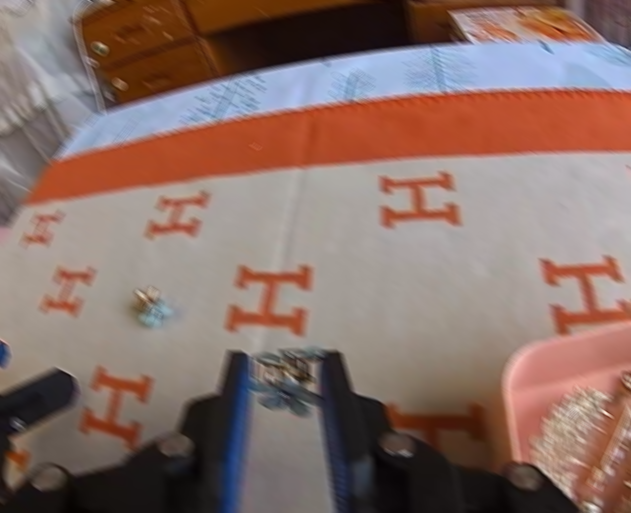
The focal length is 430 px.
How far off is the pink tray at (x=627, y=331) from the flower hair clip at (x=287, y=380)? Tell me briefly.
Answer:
Estimated: 12.9 cm.
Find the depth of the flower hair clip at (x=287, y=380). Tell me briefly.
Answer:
I'd say 12.5 cm.
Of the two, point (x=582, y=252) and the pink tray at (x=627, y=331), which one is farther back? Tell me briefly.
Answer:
My answer is point (x=582, y=252).
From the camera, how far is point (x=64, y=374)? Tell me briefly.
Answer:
It's 16.0 cm away.
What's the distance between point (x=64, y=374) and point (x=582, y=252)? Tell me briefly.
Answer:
Just about 26.7 cm.
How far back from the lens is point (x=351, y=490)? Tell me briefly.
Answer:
7.1 cm, roughly.
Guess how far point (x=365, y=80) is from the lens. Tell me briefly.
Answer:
Estimated at 35.7 cm.
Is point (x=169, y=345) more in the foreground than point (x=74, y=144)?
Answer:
yes
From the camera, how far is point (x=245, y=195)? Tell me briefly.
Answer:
Depth: 29.5 cm.
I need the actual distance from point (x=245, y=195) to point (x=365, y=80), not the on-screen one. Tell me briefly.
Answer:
About 16.3 cm apart.
